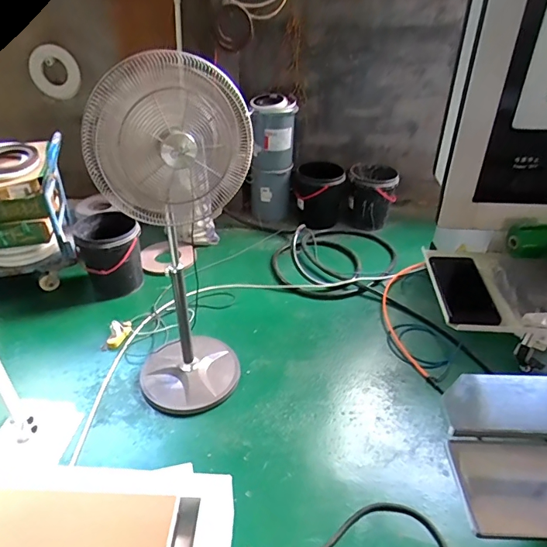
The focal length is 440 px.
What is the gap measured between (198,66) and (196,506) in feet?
3.718

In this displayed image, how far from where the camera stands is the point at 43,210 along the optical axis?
2.414 metres

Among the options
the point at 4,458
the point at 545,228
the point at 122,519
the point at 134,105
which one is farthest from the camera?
the point at 4,458

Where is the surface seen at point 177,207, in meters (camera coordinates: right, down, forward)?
(-0.327, -0.227, 1.511)

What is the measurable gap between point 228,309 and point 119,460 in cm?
94.5

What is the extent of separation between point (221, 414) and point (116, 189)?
1.076m

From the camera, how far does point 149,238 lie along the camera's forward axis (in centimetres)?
284.9

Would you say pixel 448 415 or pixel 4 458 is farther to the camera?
pixel 4 458

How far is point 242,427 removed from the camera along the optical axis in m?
1.873

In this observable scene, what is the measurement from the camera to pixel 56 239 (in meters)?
2.515

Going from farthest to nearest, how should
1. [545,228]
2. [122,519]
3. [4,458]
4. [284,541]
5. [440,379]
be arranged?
[440,379]
[4,458]
[284,541]
[545,228]
[122,519]

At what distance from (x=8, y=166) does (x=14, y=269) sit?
1.906 ft

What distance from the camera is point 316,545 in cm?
147.6

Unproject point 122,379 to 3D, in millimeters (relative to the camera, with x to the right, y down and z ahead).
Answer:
(-710, 498, 2081)

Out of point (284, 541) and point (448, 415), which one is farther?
point (284, 541)

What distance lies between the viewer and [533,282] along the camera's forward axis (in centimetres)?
71.0

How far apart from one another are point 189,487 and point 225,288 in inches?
79.50

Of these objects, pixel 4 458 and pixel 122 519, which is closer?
pixel 122 519

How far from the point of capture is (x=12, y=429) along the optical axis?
5.465 feet

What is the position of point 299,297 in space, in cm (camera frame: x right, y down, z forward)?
(15.9, 14.5, 271.0)

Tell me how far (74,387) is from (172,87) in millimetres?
1401

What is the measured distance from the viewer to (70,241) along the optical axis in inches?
102.16

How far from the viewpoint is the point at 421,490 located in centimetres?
164.1
